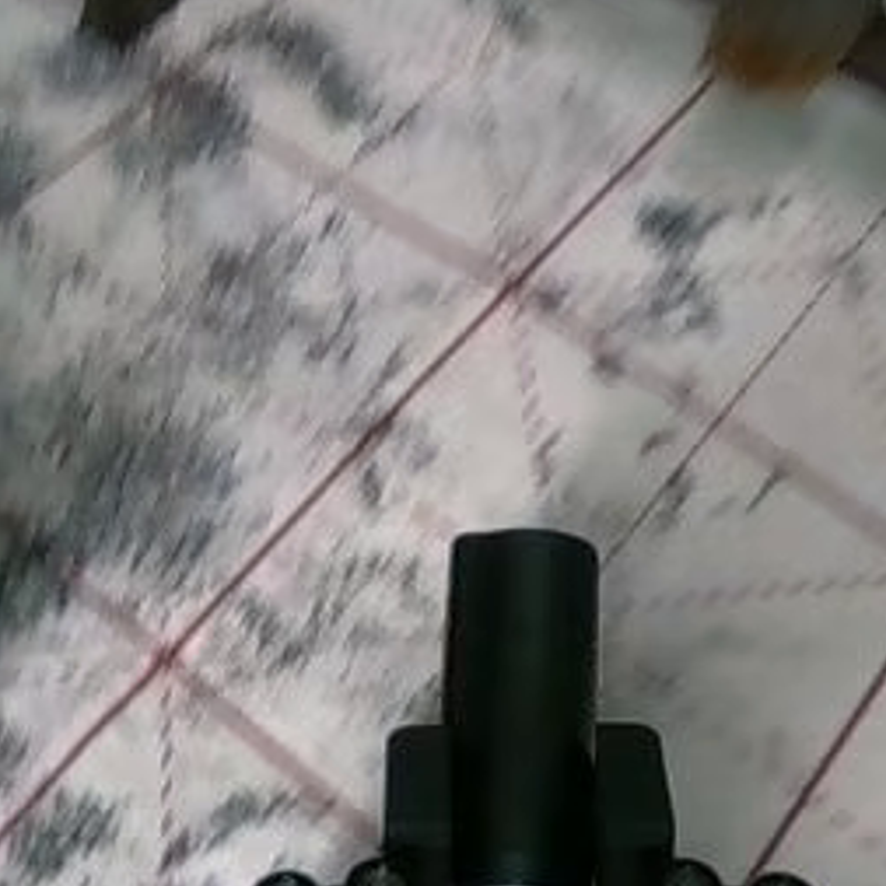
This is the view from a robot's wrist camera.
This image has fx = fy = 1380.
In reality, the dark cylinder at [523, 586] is 1.7 cm wide.
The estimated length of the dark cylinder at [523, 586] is 4.1 cm.
